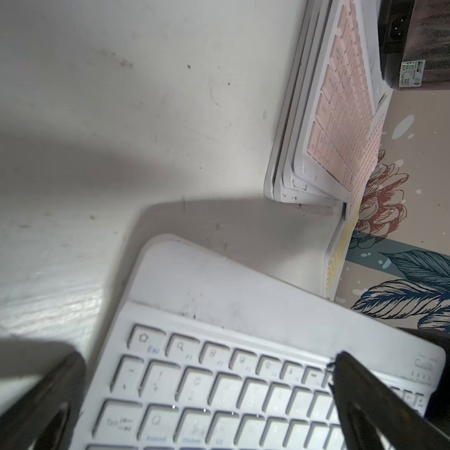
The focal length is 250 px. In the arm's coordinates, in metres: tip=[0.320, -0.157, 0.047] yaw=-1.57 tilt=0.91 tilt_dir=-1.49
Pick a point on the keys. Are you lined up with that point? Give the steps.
Keys: pixel (218, 389)
Spot straight below the gripper: (191, 352)
Gap right in the picture ~ 0.008 m
Gap up in the picture ~ -0.021 m
Picture right, in the arm's axes = (cos(yaw), sin(yaw)) = (cos(-1.57), sin(-1.57)) = (0.001, -1.000)
Picture up, in the arm's axes = (-sin(yaw), cos(yaw)) = (1.000, 0.001)
Move = gap right * picture right + gap up * picture up = 0.008 * (0.001, -1.000) + (-0.021) * (1.000, 0.001) = (-0.021, -0.008) m
New position = tip + move = (0.320, -0.157) + (-0.021, -0.008) = (0.299, -0.165) m
Length of the move = sqrt((-0.021)**2 + (-0.008)**2) = 0.022 m
Lined up (within 0.02 m)? 0.022 >= 0.02, so no
